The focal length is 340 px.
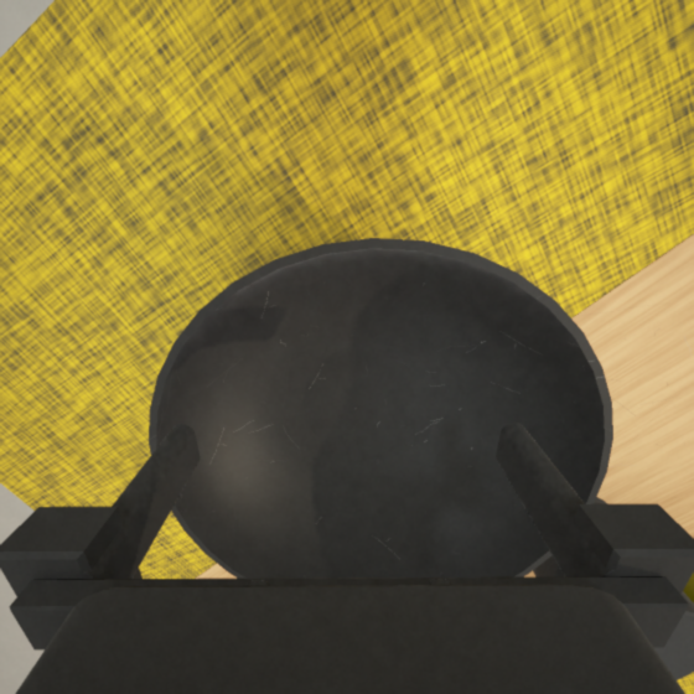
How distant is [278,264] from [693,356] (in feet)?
0.673

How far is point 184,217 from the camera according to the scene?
0.154 m

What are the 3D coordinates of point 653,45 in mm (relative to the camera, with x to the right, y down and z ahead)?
(113, -111, 127)

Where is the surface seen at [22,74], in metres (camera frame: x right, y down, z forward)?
(-0.128, -0.108, 0.136)

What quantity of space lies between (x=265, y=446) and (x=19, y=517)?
1.633 metres

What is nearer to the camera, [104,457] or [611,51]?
[611,51]

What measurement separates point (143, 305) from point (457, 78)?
16.9cm

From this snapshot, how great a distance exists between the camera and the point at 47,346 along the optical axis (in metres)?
0.180

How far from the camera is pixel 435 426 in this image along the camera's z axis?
18.5 cm

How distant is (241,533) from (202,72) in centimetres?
20.2

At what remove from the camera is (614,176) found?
14.3 centimetres

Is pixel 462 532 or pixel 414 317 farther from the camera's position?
pixel 462 532

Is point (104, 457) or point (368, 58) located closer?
point (368, 58)

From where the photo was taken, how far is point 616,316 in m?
0.164

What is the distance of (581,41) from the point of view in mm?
127

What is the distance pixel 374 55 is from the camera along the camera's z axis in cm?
13.1

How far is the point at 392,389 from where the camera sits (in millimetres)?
178
